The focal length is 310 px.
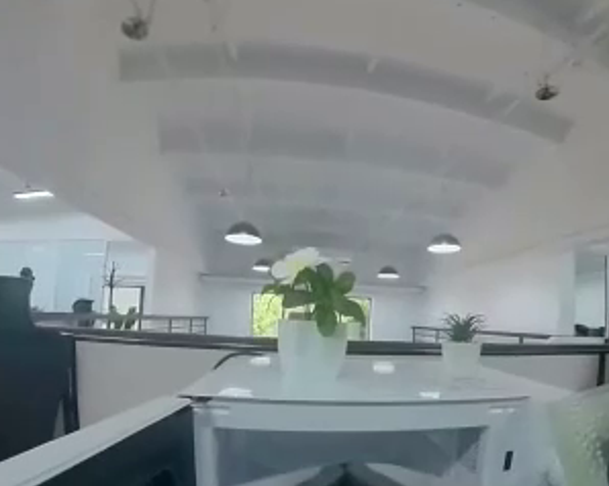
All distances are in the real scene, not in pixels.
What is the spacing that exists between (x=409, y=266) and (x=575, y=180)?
3.426 metres

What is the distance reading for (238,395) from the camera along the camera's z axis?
0.821 ft

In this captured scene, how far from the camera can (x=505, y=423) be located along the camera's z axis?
23.9 centimetres

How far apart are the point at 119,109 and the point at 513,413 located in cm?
451.9

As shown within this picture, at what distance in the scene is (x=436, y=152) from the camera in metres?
4.125

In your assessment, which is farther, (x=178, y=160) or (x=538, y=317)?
(x=178, y=160)

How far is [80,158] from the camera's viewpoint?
11.115 ft

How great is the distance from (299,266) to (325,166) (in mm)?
4439

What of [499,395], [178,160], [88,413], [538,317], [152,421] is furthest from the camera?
[178,160]

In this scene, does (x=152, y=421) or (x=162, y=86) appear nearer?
(x=152, y=421)

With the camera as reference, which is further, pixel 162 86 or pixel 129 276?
pixel 129 276

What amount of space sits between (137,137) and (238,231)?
190.7 centimetres

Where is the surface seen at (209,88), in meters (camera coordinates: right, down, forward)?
(-1.114, -1.820, 3.529)

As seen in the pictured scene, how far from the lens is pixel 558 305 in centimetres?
339.3

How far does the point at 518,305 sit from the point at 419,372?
16.169 feet

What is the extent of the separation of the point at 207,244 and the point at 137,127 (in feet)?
8.334

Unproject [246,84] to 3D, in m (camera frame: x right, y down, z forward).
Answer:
(-0.676, -1.819, 3.473)

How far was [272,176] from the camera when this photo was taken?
4916 millimetres

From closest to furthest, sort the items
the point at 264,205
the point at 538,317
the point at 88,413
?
the point at 88,413
the point at 538,317
the point at 264,205

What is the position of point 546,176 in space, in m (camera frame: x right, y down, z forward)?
(3.361, -1.090, 3.670)

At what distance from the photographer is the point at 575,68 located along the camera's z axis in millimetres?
2300

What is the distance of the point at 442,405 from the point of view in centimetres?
24.6

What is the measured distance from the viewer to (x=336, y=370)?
31.5 centimetres
